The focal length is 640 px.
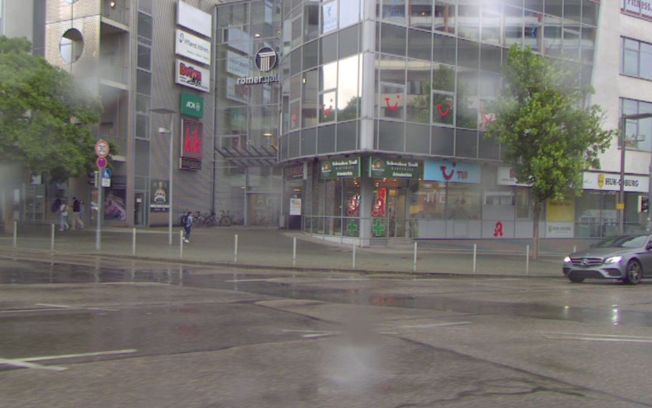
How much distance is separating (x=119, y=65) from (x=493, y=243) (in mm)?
24555

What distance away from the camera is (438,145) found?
32.1 meters

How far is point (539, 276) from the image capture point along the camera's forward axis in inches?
734

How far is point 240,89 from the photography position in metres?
46.6

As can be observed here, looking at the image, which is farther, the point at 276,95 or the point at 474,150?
the point at 276,95

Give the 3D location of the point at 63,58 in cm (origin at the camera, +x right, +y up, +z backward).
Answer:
(-1607, 860, -3794)

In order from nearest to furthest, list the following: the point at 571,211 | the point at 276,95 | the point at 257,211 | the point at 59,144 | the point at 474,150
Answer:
the point at 59,144, the point at 474,150, the point at 276,95, the point at 571,211, the point at 257,211

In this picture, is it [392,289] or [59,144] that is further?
[59,144]

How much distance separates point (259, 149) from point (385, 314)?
35.6m

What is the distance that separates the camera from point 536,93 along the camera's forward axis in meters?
31.0

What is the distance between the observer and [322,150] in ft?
107

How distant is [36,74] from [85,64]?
5.86 metres

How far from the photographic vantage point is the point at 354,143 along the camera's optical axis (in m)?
29.6

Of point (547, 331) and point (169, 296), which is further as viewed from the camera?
point (169, 296)

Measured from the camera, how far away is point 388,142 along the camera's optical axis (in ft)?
98.6

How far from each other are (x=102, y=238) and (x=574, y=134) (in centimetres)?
2088

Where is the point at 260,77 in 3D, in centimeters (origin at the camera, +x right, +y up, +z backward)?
(-471, 871, -4590)

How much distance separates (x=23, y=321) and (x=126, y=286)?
808 inches

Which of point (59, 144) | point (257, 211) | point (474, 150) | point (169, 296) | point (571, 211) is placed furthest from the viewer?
point (257, 211)

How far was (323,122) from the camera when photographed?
31.4 meters

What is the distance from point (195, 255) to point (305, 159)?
13.6 metres

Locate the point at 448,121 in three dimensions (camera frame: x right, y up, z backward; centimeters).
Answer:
(591, 386, -3238)

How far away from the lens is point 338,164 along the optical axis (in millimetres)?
31146
